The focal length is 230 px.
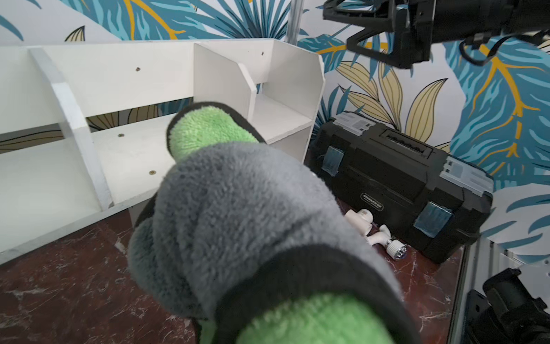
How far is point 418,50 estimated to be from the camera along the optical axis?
254 mm

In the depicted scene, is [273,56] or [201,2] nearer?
[273,56]

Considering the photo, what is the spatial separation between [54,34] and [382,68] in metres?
0.776

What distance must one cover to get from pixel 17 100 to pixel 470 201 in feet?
2.413

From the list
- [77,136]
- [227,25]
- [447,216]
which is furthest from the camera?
[227,25]

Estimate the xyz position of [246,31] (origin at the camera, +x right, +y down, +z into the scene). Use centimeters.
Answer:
(-9.0, -40.5, 69.7)

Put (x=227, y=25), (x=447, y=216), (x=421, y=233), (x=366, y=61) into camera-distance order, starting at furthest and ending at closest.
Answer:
(x=366, y=61) > (x=227, y=25) > (x=421, y=233) > (x=447, y=216)

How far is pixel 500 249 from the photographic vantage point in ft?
2.199

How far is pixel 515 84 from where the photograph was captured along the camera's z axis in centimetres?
53.4

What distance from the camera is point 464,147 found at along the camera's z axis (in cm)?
64.2

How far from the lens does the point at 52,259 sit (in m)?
0.425

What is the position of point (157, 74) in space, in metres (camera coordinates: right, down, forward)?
(-0.174, -0.135, 0.331)

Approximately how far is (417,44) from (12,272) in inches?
27.10

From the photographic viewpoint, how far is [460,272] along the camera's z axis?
58.8 cm

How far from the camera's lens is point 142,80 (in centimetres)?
31.9

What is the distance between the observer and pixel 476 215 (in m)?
0.496

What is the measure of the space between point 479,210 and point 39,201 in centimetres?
69.1

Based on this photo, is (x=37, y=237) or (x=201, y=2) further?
(x=201, y=2)

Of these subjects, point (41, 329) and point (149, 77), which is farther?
point (41, 329)

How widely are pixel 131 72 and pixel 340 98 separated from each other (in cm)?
67.1

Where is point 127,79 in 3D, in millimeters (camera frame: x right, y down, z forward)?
(-201, -118, 303)

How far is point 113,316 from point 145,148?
0.272m

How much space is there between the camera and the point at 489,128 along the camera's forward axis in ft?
1.949
